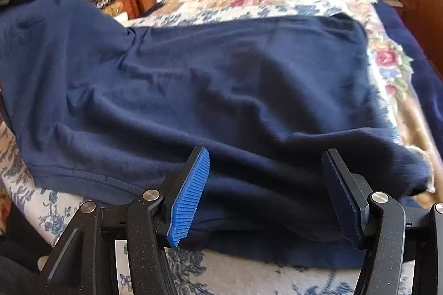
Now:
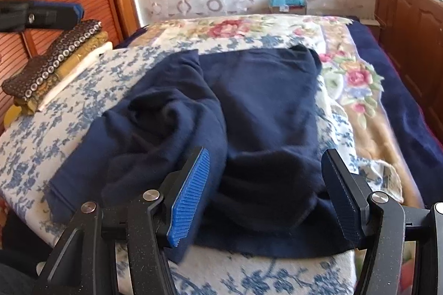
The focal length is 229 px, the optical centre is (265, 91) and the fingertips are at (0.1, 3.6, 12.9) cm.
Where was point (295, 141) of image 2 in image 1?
[362, 121]
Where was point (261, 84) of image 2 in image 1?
[307, 53]
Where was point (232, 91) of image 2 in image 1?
[274, 59]
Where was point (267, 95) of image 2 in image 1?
[316, 66]
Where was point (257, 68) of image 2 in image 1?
[299, 35]
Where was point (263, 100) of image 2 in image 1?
[312, 70]
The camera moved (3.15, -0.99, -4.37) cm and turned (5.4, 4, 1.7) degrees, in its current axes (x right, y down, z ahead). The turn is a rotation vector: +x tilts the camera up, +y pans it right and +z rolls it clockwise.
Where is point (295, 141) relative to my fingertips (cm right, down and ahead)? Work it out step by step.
In image 1: (362, 121)
Lens distortion: too large to triangulate
Depth ≈ 19.9 cm
Right of the camera = (x − centre x) × depth ÷ focal length = (295 − 265) × 19.9 ÷ 229 = 2.6 cm
Down from the camera = (y − centre y) × depth ÷ focal length = (141 − 91) × 19.9 ÷ 229 = 4.3 cm
Offset = (right, down, depth) − fingertips = (2.6, 4.3, 19.9) − (0.1, 3.6, 12.9) = (2.5, 0.7, 7.0) cm
Is that point where the fingertips would close? no
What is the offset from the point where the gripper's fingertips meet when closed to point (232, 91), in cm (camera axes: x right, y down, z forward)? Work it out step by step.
In image 1: (274, 59)
Lens distortion: small
Without the rotation = (274, 59) rotated by (-5.4, -4, -1.7) degrees = (257, 81)
Parallax in x = 257 − 232 = 25 px
Pixels from centre = 257 − 265 = -8 px
Depth = (focal length × move right − pixels from centre × move ahead) ÷ parallax = (229 × 3.15 − (-8) × (-4.37)) ÷ 25 = (721.35 − 34.96) ÷ 25 = 686.39 ÷ 25 = 27.5 cm
Right of the camera = (x − centre x) × depth ÷ focal length = (232 − 265) × 27.5 ÷ 229 = -4.0 cm
Down from the camera = (y − centre y) × depth ÷ focal length = (91 − 91) × 27.5 ÷ 229 = 0.0 cm
Offset = (right, down, depth) − fingertips = (-4.0, 0.0, 27.5) − (0.1, 3.6, 12.9) = (-4.1, -3.6, 14.6) cm
Is that point where the fingertips would close? no
